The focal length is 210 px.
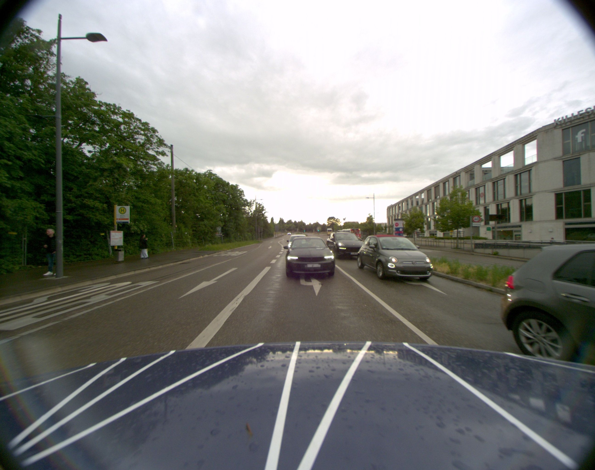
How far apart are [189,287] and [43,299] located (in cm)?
407

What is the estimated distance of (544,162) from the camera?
27429 millimetres

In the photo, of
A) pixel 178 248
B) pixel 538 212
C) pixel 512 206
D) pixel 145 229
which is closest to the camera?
pixel 145 229

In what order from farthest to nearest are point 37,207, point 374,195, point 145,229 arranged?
1. point 374,195
2. point 145,229
3. point 37,207

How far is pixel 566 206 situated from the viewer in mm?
27893

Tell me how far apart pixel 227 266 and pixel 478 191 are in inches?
1927

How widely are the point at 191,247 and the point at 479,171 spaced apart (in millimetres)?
50417

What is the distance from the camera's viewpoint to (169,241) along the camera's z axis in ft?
71.8

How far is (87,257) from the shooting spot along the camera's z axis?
42.5 ft

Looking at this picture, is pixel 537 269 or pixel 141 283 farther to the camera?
pixel 141 283

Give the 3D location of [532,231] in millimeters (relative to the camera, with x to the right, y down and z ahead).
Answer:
(32342, -819, 28843)

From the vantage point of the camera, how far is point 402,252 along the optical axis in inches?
277

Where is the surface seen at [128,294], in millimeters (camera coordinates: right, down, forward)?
(-5362, 1797, 6590)

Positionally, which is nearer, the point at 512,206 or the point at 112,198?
the point at 112,198

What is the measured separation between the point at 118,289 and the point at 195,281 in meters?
2.37

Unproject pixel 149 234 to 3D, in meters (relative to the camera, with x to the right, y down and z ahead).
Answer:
(-13.08, -0.21, 18.27)

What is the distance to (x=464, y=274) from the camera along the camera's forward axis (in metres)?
7.15

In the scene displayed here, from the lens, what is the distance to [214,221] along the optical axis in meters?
30.3

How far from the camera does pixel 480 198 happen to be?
39383 mm

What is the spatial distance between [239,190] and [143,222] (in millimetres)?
27147

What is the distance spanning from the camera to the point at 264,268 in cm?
1055

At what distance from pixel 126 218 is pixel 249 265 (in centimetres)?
764

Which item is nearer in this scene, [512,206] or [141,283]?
[141,283]
